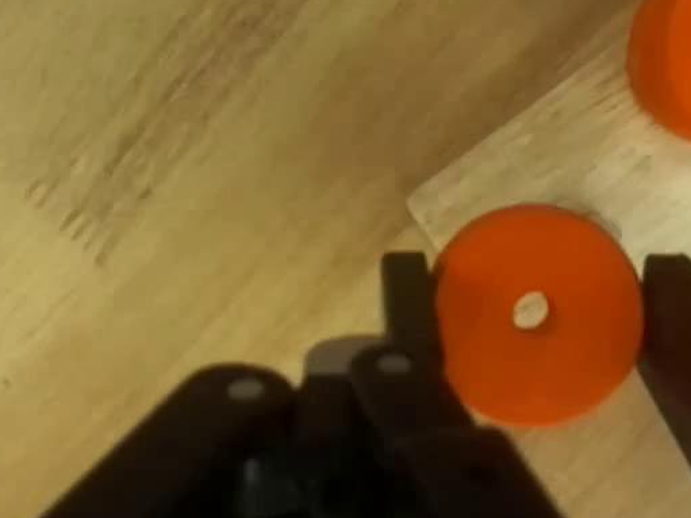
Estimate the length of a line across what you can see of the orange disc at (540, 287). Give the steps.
Physical size ≈ 3.5 cm
Edges: (540, 204), (540, 426)
Size in pixels = 426 - 204 = 222 px
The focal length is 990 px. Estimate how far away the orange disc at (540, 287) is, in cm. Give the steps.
Distance from the camera = focal length * physical size / size in pixels = 990 * 3.5 / 222 = 15.6 cm
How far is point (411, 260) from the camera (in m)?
0.16
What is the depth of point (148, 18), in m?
0.20
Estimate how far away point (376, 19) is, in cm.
20.3
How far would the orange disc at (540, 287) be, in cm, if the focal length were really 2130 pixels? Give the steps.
Distance from the camera = focal length * physical size / size in pixels = 2130 * 3.5 / 222 = 33.6 cm
